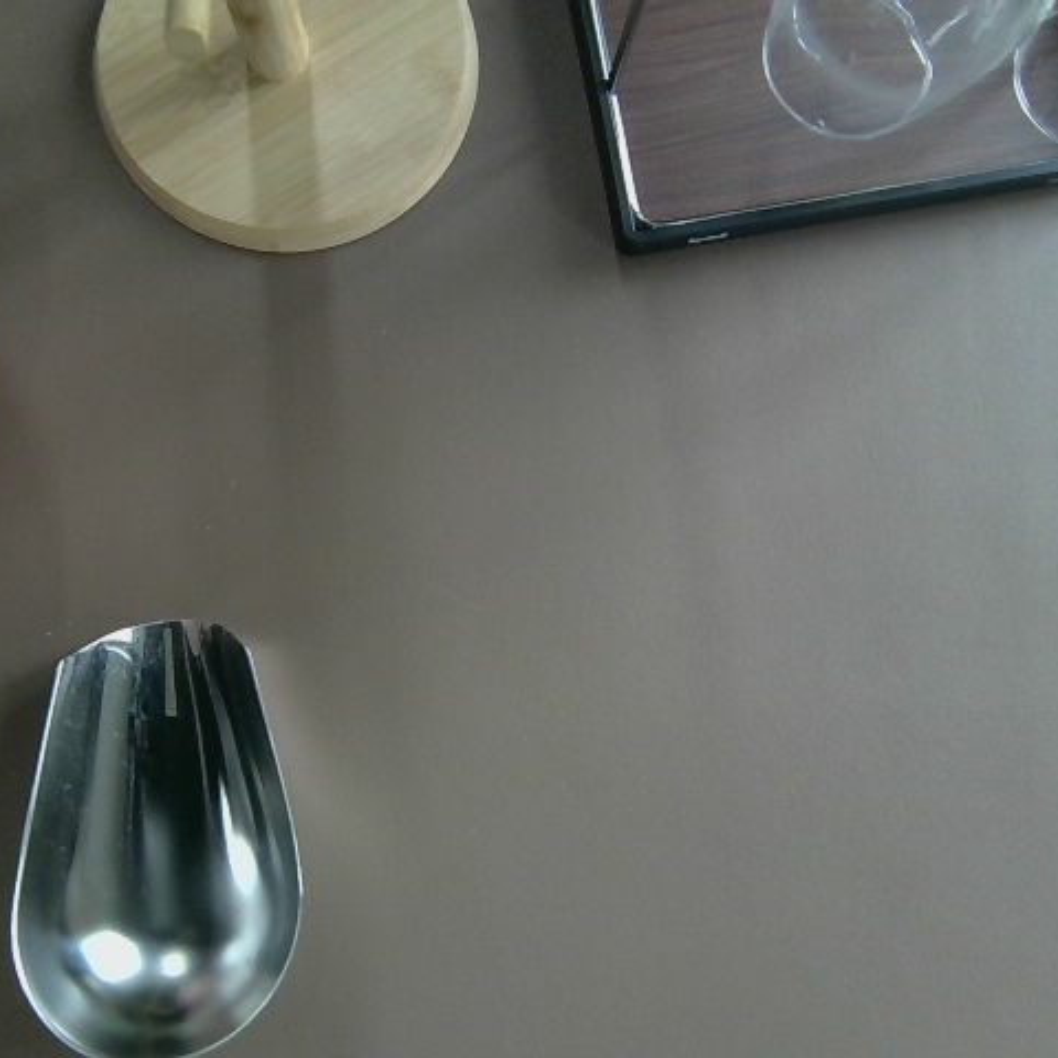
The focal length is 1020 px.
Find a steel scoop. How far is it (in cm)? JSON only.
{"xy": [153, 880], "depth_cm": 35.6}
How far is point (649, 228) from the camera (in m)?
0.401
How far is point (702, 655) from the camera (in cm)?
39.6
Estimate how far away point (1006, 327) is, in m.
0.412
